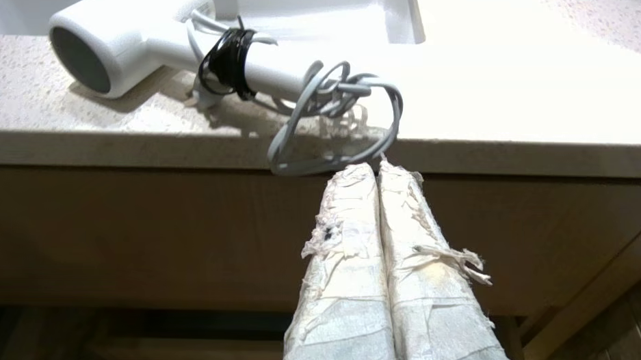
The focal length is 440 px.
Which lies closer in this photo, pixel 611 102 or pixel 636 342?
pixel 611 102

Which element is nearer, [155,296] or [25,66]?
[25,66]

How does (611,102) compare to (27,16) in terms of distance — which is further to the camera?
(27,16)

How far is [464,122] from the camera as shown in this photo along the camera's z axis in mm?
347

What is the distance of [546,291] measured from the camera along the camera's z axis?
564mm

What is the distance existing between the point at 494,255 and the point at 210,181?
328 mm

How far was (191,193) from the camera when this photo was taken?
0.428m

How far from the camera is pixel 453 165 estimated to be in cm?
35.6

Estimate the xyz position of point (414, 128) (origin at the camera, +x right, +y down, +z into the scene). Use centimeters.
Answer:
(7.4, -4.0, 34.3)

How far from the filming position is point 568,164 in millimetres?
351

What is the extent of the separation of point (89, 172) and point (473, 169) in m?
0.341

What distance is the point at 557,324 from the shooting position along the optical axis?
0.651 m

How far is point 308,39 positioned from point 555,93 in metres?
0.395

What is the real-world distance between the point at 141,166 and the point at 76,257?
24.0 cm

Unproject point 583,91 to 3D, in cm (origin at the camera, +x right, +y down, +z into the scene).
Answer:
(22.9, -7.7, 37.5)

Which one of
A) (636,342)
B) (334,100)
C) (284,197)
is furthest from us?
(636,342)

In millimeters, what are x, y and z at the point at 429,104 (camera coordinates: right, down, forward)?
(91, -61, 361)

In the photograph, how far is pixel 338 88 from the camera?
0.959 ft

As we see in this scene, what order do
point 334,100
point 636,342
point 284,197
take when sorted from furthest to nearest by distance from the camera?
1. point 636,342
2. point 284,197
3. point 334,100

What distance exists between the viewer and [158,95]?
1.197ft

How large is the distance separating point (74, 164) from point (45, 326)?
63.1cm

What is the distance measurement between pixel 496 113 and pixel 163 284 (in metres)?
0.457

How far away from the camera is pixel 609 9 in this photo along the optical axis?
0.470 metres
